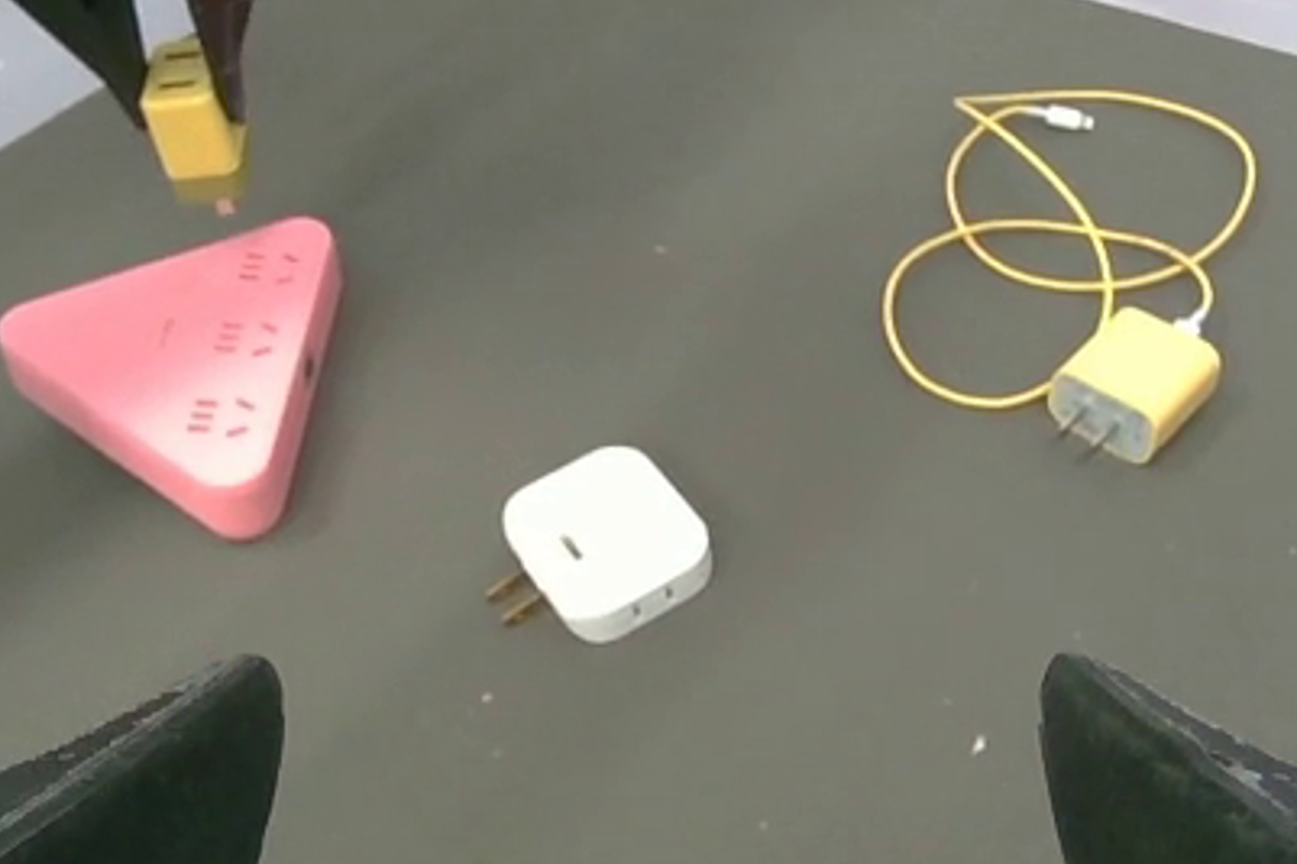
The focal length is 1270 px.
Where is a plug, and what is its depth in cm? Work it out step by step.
Pixel: (1140, 376)
Edge pixels: (1083, 434), (1195, 322)
Span in pixels = √((1195 - 1083)² + (434 - 322)²) = 158 px
True span ≈ 5.7 cm
Distance from the camera = focal length · true span / span in pixels = 1270 · 5.7 / 158 = 45.8 cm
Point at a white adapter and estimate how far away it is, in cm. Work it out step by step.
Pixel: (603, 532)
Edge pixels: (534, 586), (681, 498)
Span in pixels = √((681 - 534)² + (586 - 498)²) = 171 px
True span ≈ 5.8 cm
Distance from the camera = focal length · true span / span in pixels = 1270 · 5.8 / 171 = 43.1 cm
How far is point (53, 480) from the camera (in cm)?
49.7
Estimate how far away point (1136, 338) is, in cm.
44.8
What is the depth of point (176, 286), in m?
0.50
